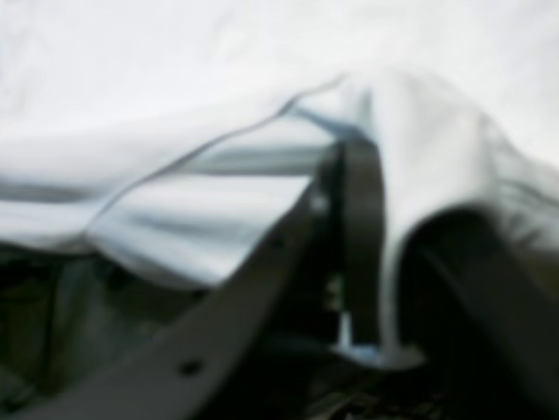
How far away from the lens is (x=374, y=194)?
0.091m

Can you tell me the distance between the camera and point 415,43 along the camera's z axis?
19.5 cm

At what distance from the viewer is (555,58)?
0.492 feet

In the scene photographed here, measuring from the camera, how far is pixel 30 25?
51.8cm

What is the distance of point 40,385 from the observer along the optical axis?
2.187m

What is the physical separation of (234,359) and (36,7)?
0.544 metres

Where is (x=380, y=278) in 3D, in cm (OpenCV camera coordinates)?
(2.0, 1.3, 9.1)

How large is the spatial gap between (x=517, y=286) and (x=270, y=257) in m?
0.040

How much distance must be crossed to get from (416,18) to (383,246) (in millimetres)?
143

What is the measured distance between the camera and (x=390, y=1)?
0.674 feet

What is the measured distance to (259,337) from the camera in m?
0.066

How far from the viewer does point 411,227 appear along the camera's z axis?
0.280ft

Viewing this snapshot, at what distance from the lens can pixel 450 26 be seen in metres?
0.183

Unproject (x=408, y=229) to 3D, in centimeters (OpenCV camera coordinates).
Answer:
(2.4, 0.4, 8.5)

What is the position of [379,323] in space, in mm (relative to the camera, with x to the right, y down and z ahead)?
(20, 23, 95)
